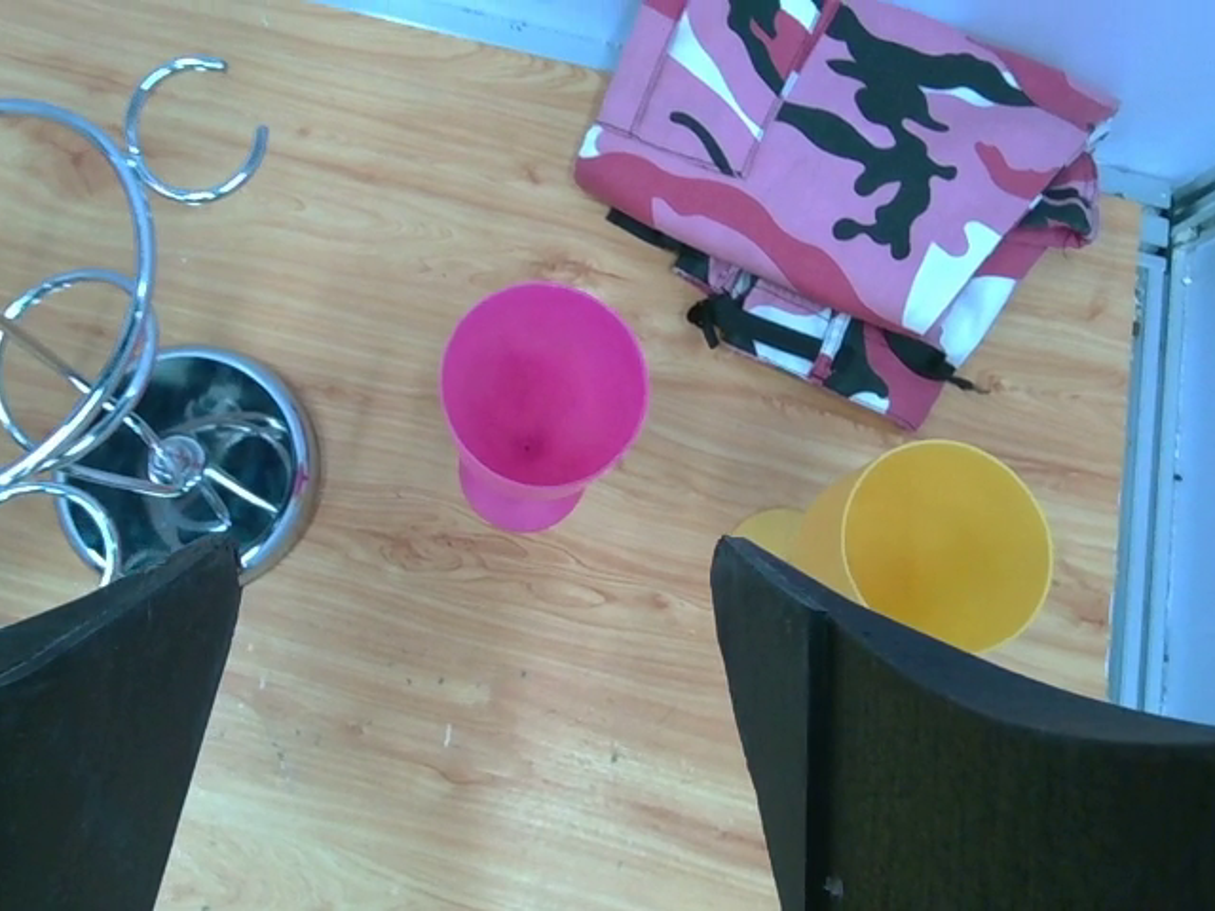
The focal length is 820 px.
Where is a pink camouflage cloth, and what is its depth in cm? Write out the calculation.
Pixel: (840, 150)
Opposite edges: (608, 90), (1029, 268)
Apparent size = sqrt((1029 - 608)^2 + (268 - 90)^2) = 457 px
Physical size: about 26.3 cm
Distance from the camera = focal length * physical size / apparent size = 820 * 26.3 / 457 = 47.2 cm
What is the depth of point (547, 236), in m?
0.514
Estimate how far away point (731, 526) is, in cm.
47.6
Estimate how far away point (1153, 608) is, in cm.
50.5
